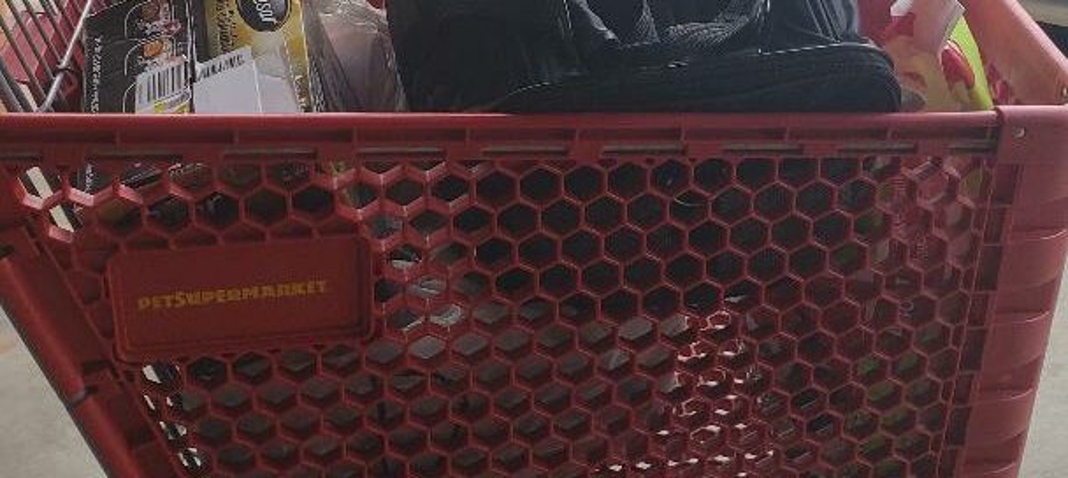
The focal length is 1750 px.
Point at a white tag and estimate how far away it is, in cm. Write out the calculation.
Position in the image: (227, 85)
Opposite edges: (194, 106), (255, 67)
Size in pixels = √((255 - 194)² + (106 - 67)²) = 72 px
True size ≈ 5.5 cm
Depth = focal length × true size / size in pixels = 1750 × 5.5 / 72 = 133.7 cm
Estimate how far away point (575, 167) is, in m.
1.24
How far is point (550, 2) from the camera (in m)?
1.25
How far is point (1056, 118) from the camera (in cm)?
124.1
